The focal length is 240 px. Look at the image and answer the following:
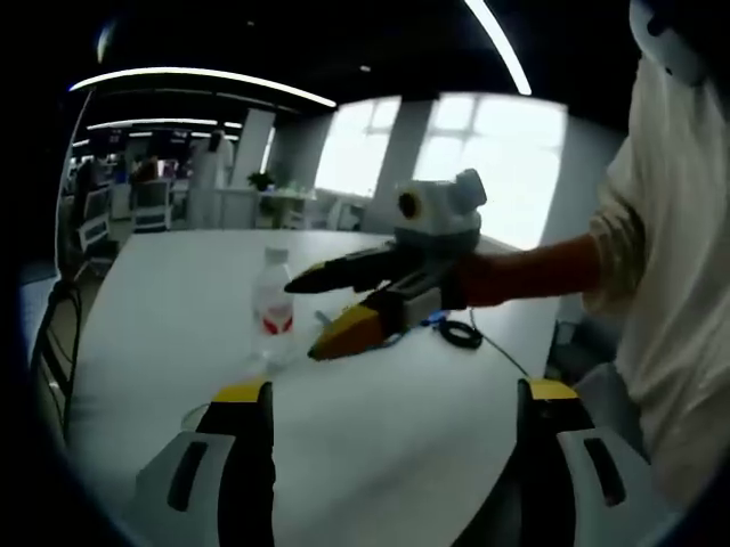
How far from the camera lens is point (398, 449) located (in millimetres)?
242

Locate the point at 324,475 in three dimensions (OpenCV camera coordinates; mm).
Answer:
(-66, 202, 186)

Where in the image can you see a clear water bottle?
(272,305)

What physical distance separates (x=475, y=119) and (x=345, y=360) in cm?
304.5

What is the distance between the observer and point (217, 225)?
1059 mm

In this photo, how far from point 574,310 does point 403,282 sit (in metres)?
2.482

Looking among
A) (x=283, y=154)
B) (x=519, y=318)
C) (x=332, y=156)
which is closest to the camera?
(x=519, y=318)

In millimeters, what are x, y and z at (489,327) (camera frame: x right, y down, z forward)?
(293, 133, 645)

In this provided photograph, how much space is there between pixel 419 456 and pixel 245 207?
1420 millimetres

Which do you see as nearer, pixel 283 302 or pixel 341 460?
pixel 341 460

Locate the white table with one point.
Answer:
[171, 308]

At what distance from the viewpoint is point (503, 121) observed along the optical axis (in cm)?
209.1

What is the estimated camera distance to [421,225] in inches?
8.06

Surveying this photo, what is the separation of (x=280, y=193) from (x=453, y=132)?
2.456m

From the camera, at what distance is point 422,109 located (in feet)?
8.913

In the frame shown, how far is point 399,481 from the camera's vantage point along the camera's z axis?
0.652 ft

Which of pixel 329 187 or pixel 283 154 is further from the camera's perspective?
pixel 283 154

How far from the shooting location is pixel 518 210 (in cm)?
218.3

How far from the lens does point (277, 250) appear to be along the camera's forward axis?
26.8 centimetres
